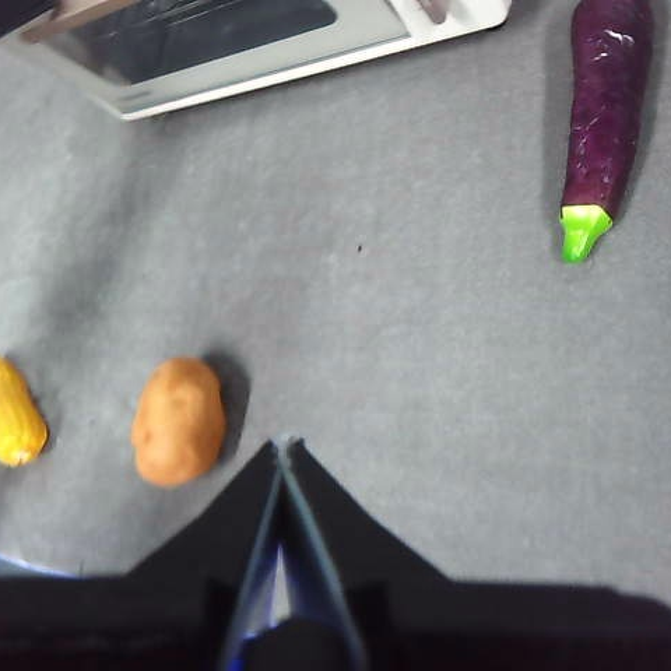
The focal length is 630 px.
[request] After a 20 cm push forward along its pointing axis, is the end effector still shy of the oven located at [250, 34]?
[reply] Yes
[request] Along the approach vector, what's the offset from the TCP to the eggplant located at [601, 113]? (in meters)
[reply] 0.249 m forward.
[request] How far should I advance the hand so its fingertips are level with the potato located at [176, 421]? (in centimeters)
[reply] 26.1 cm in the pointing direction.
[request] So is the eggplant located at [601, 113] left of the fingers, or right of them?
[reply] That's right.
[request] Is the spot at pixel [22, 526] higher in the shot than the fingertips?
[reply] No.
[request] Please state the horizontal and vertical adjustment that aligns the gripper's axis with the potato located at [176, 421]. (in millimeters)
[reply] To line the gripper up with the potato located at [176, 421] in its own frame, it should move 75 mm to the left and 138 mm down.
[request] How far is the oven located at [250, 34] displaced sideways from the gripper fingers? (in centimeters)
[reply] Maybe 2.6 cm to the left.
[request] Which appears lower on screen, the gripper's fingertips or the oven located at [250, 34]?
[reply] The gripper's fingertips are lower in the image.
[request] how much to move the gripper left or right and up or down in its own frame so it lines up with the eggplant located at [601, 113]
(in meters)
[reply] You'd move 0.172 m to the right and 0.059 m up.
